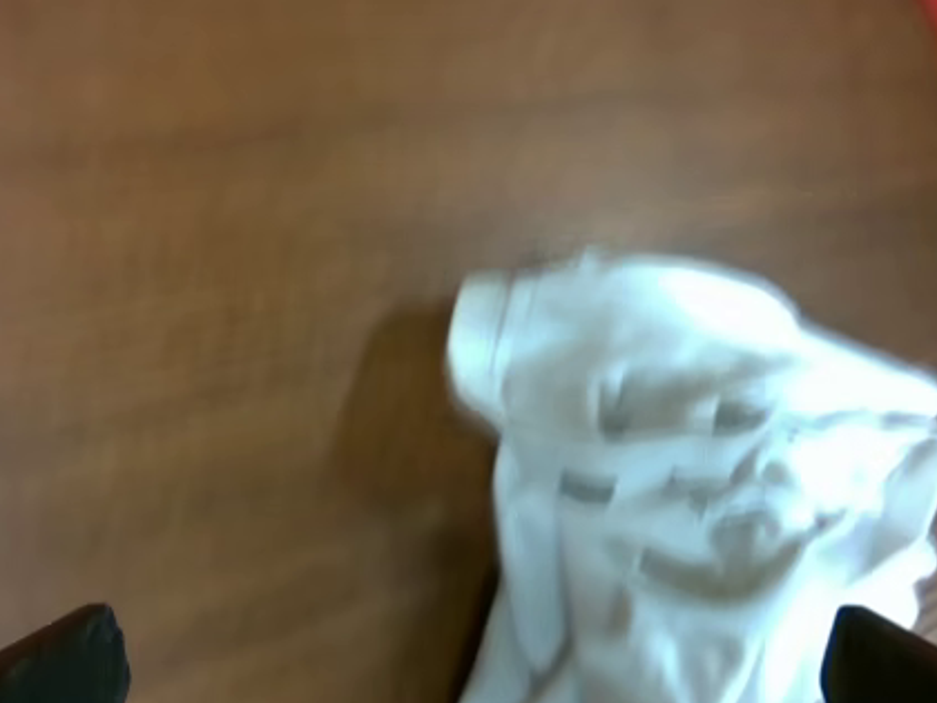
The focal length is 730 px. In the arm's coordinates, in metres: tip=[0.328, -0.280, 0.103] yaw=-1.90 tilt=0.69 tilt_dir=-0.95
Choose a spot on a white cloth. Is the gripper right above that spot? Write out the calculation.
White cloth: pixel (730, 451)
Spot straight below the gripper: (297, 541)
Error right in the image ≈ 0.104 m
Error up in the image ≈ 0.025 m
Image right, in the arm's axes = (cos(yaw), sin(yaw)) = (cos(-1.90), sin(-1.90)) = (-0.323, -0.946)
Image up, in the arm's axes = (-sin(yaw), cos(yaw)) = (0.946, -0.323)
Move = error right × image right + error up × image up = 0.104 × (-0.323, -0.946) + 0.025 × (0.946, -0.323) = (-0.010, -0.106) m
Goal = tip + move = (0.328, -0.280) + (-0.010, -0.106) = (0.318, -0.386) m
Distance to move = √((-0.010)² + (-0.106)²) = 0.106 m
Lined up (within 0.02 m)? 0.106 ≥ 0.02, so no
